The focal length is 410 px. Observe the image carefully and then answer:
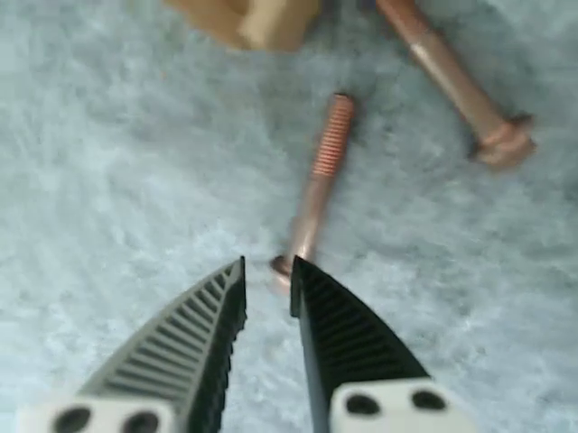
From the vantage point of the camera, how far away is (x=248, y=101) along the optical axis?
0.521 ft

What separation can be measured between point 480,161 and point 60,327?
0.20m

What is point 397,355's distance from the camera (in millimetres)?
89

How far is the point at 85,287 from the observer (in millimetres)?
200

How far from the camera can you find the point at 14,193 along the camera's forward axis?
0.632ft

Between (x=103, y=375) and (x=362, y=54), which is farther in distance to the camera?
(x=362, y=54)

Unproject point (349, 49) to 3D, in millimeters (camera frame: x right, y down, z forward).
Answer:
(24, -59, 145)

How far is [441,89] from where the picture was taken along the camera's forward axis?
0.14m

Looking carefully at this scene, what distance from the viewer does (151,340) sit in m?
0.09

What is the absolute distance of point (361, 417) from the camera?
0.07 meters

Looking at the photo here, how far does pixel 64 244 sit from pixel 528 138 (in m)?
0.20

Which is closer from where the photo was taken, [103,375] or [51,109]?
[103,375]

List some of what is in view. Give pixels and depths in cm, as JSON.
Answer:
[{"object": "bolt", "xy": [318, 186], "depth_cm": 15.6}]

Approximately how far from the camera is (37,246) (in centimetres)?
19.8

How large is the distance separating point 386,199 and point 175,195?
0.09 meters

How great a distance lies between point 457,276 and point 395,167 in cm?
5.0

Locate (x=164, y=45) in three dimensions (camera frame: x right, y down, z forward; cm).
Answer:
(-4.6, -6.6, 16.0)
